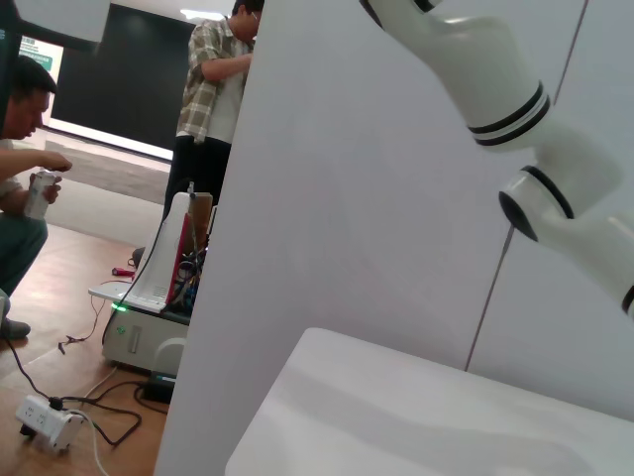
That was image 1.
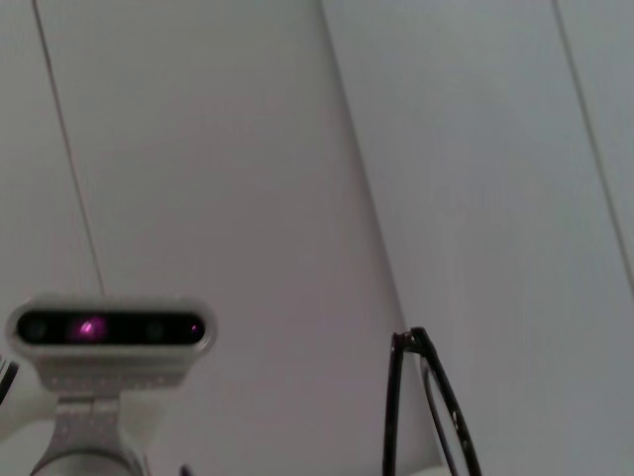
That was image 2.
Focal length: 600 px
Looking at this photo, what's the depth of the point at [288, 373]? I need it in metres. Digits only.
0.76
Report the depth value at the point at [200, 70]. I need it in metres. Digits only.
0.75
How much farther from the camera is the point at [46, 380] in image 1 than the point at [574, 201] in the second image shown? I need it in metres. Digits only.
1.08
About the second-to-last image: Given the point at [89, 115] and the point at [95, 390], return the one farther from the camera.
point at [89, 115]
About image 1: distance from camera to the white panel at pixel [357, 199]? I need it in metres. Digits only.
0.75
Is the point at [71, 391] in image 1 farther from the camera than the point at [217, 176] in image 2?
yep
